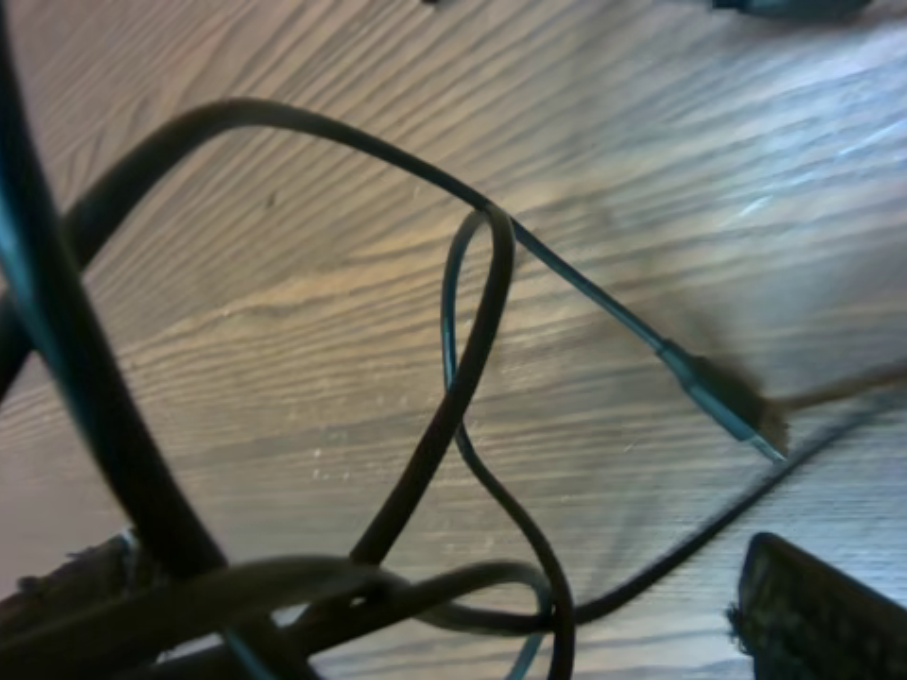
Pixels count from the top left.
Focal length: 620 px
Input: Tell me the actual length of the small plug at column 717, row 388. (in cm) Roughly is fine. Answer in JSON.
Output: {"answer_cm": 5}
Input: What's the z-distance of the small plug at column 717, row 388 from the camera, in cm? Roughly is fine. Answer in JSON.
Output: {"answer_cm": 19}
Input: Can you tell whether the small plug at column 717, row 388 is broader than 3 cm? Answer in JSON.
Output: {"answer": false}
